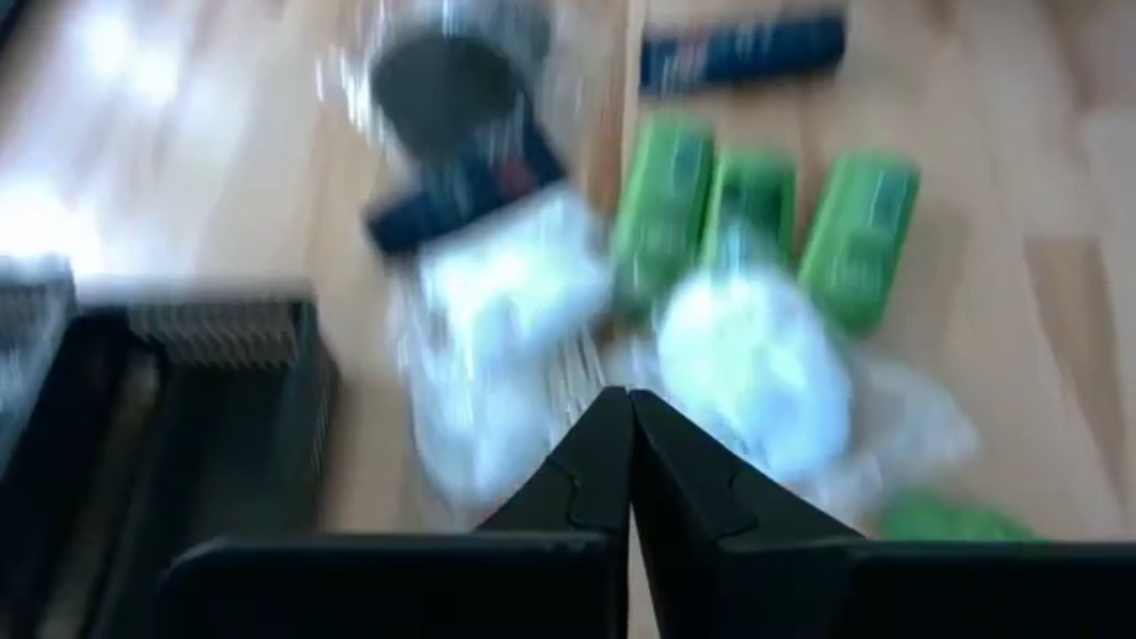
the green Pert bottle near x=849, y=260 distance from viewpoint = 23.9 cm.
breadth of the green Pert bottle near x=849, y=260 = 3.6 cm.
